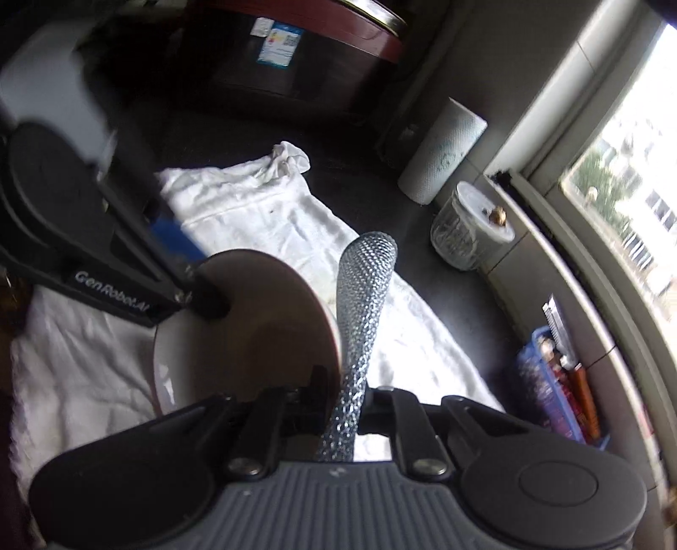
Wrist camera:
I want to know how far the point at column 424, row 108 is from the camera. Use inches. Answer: 18.9
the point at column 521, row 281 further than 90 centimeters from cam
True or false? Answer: False.
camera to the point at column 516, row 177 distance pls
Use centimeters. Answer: 43.1
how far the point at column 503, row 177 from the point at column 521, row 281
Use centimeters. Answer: 18.8
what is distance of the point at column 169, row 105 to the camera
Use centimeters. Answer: 36.8
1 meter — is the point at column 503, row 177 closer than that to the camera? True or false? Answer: True.
